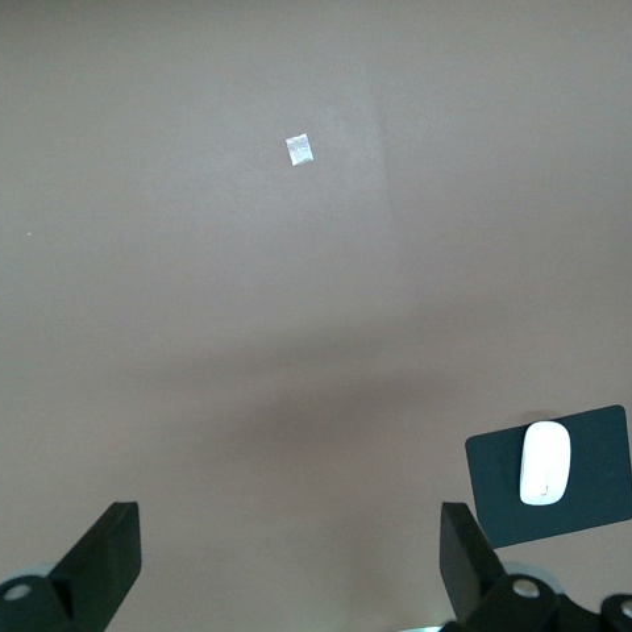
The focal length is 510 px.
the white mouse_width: 0.059 m.
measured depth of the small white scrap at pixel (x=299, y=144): 0.572 m.
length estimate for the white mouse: 0.109 m.
